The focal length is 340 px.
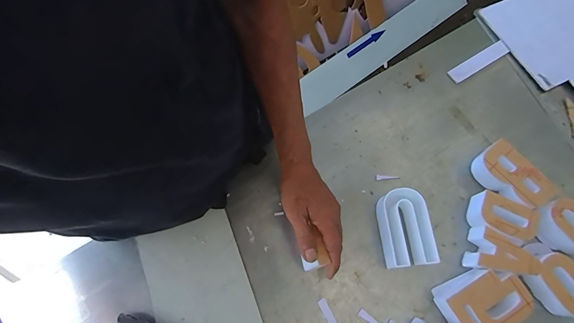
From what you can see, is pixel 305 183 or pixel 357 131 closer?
pixel 305 183

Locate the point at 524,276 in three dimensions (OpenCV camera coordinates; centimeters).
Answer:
(33.4, 16.2, 47.9)

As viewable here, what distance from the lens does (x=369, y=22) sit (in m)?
1.49

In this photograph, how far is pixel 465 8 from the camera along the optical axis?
1582 millimetres

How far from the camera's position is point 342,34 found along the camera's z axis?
1.47 m

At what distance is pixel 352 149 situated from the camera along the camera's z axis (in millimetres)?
574

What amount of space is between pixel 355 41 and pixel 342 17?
133mm

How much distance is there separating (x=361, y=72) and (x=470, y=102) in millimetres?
937

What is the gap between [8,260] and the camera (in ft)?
1.64

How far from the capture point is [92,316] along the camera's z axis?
499 millimetres

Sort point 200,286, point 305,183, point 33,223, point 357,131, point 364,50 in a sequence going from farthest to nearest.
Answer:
point 364,50 > point 357,131 > point 200,286 > point 305,183 > point 33,223

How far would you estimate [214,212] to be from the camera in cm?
53.1

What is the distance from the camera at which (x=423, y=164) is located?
564 mm

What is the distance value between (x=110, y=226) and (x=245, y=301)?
23.0cm

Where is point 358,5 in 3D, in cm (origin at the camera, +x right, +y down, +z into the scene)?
(30.3, -65.7, 143.0)

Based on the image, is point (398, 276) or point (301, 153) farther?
point (398, 276)

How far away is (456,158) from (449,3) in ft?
4.35

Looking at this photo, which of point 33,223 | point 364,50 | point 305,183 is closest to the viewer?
point 33,223

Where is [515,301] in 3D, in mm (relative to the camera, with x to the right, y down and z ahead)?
(307, 188, 458)

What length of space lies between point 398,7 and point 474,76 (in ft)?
3.47

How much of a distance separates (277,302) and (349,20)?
1285mm

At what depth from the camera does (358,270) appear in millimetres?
508
